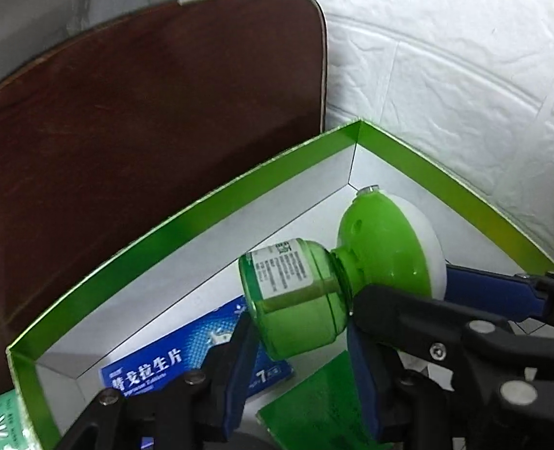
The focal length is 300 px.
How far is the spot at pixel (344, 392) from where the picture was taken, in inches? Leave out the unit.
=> 5.0
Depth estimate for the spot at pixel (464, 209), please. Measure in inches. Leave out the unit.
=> 6.4
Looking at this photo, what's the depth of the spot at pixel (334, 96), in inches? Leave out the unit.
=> 8.2
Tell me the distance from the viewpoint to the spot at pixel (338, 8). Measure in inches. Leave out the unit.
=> 6.2
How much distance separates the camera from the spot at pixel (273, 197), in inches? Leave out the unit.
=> 7.4
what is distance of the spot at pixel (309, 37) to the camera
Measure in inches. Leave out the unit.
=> 5.7
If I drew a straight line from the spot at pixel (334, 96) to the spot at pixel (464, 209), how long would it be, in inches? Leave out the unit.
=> 4.9
